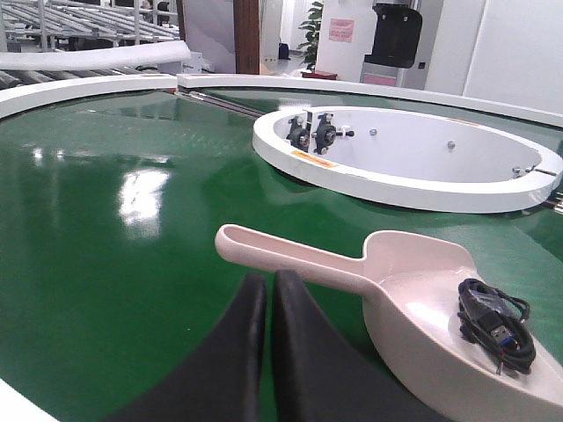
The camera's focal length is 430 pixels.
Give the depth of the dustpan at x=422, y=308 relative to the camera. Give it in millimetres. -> 408 mm
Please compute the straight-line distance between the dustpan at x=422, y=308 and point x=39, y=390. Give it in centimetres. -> 31.8 cm
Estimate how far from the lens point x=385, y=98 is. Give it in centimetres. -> 168.7 cm
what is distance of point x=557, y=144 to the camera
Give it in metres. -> 1.148 m
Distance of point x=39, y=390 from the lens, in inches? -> 11.2 in
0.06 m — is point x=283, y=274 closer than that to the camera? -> nope
